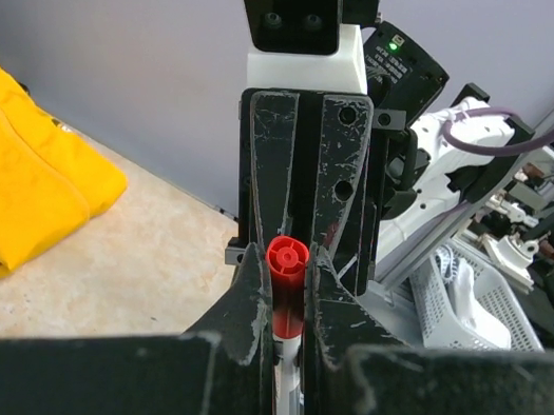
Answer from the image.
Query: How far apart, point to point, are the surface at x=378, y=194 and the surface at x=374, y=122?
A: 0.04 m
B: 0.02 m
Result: A
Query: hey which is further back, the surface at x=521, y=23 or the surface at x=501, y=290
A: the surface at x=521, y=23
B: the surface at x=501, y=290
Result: B
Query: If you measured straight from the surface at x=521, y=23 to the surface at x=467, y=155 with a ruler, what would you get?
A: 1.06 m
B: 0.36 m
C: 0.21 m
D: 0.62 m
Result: B
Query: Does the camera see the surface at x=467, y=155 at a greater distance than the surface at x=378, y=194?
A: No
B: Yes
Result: B
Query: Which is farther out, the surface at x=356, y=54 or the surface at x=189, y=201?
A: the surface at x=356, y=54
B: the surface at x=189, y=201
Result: B
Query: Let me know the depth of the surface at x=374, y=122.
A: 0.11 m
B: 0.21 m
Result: B
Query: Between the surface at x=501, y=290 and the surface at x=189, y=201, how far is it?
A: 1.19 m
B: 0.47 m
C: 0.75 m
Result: C
